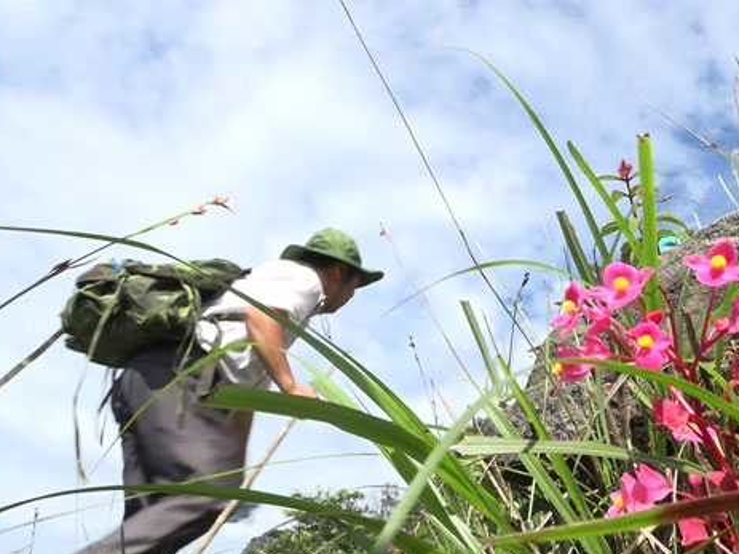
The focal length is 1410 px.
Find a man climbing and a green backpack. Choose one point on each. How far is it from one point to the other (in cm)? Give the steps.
Man climbing: at (198, 427), depth ~ 439.6 cm
Green backpack: at (141, 305), depth ~ 438.7 cm
Offset across the image ~ 41.6 cm
Depth offset = 439.6 - 438.7 = 0.9 cm
Straight-line distance = sqrt(offset across the image**2 + depth offset**2) = sqrt(41.6**2 + 0.9**2) = 41.6 cm
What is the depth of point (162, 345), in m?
4.547
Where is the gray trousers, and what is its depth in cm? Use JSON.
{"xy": [155, 460], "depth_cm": 438.1}
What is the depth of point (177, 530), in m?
4.267
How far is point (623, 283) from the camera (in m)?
2.300
